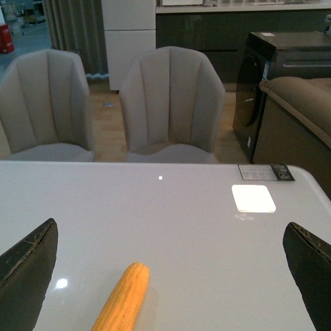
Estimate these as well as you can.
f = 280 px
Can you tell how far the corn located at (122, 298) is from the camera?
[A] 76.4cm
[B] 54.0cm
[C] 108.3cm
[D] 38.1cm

[D]

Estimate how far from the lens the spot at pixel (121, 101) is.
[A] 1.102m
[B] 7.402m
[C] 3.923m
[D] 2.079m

[A]

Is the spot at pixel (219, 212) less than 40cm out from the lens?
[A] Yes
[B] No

[B]

